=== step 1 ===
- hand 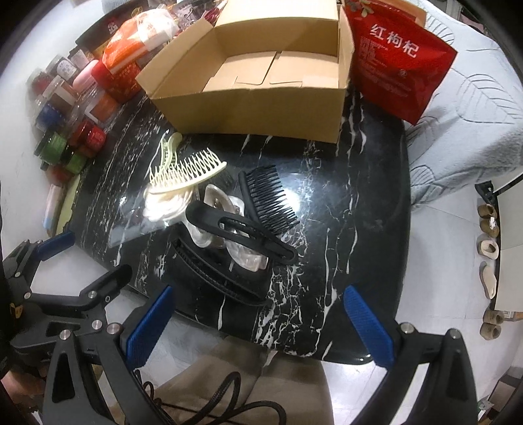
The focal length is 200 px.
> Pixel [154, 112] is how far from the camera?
Looks like 0.316 m.
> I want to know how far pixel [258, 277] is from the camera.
Its depth is about 0.188 m.
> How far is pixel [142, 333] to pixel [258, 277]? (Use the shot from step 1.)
It's about 0.135 m.
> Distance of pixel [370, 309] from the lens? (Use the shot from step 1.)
I'd estimate 0.083 m.
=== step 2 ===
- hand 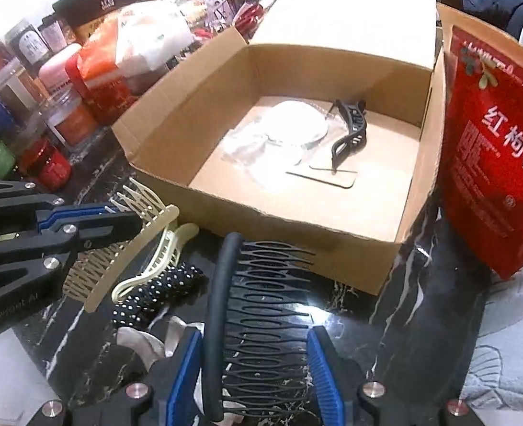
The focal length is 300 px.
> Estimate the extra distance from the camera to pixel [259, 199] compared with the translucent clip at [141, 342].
Just about 0.109 m.
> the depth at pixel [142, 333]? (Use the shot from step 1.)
0.062 m or so.
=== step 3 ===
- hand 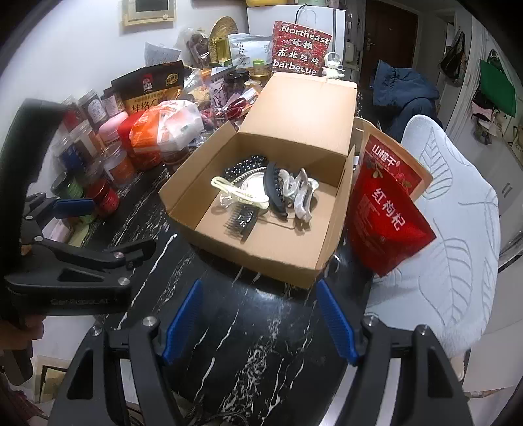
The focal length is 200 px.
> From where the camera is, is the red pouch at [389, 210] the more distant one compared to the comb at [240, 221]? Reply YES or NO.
NO
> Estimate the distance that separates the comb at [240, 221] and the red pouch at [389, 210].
Roughly 0.259 m.
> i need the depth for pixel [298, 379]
The camera is 0.222 m from pixel [298, 379].
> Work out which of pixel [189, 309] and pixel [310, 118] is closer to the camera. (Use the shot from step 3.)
Pixel [189, 309], it seems.
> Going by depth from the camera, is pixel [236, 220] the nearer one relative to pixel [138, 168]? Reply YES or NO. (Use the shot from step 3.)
YES
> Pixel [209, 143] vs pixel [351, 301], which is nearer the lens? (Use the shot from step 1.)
Pixel [351, 301] sits closer.
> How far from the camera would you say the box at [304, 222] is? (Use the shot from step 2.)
It's about 0.184 m away.
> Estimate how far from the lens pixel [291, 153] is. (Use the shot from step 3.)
I'd estimate 0.407 m.
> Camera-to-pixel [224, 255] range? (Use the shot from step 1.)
0.201 m or so.
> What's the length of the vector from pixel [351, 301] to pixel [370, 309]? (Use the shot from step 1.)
I'd say 0.020 m.
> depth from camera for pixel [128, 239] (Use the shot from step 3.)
I'd say 0.377 m.
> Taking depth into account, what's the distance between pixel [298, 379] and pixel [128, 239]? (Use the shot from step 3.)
About 0.433 m.
